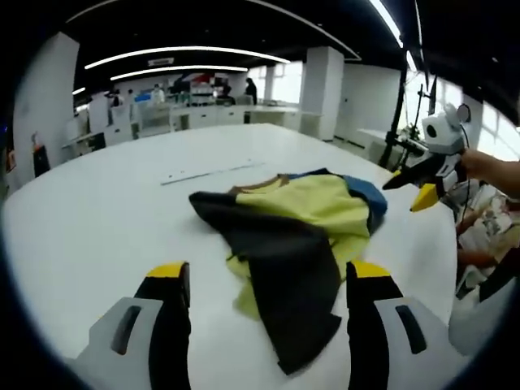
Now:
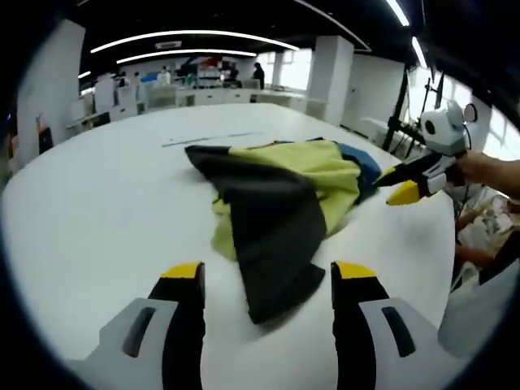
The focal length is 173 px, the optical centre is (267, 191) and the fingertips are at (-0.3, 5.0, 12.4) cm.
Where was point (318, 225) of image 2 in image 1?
[333, 278]
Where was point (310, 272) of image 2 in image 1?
[330, 321]
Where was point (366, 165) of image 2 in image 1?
[374, 201]
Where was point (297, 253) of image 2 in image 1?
[318, 307]
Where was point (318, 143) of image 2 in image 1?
[324, 178]
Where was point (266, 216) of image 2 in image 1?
[286, 280]
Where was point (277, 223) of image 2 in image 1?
[297, 284]
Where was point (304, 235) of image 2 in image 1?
[322, 291]
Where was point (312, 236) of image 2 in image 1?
[329, 290]
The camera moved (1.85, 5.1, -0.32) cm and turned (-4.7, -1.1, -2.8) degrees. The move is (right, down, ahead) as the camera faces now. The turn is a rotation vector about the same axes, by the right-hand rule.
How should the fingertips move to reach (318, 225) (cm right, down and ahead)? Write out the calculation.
Same point in image 1: (333, 278)
Lens distortion: too large to triangulate
Estimated depth ≈ 17.2 cm
Right of the camera ≈ 5.3 cm
Down from the camera ≈ 3.5 cm
From the fingertips = (right, down, depth) − fingertips = (5.3, 3.5, 17.2) − (-0.3, 5.0, 12.4) = (5.6, -1.5, 4.8) cm
Would closing now pinch that exact spot? no
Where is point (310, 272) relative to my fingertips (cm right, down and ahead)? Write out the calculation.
Same point in image 1: (330, 321)
Lens distortion: too large to triangulate
Estimated depth ≈ 14.1 cm
Right of the camera ≈ 4.0 cm
Down from the camera ≈ 7.4 cm
From the fingertips = (right, down, depth) − fingertips = (4.0, 7.4, 14.1) − (-0.3, 5.0, 12.4) = (4.3, 2.4, 1.7) cm
Would closing now pinch that exact spot? no
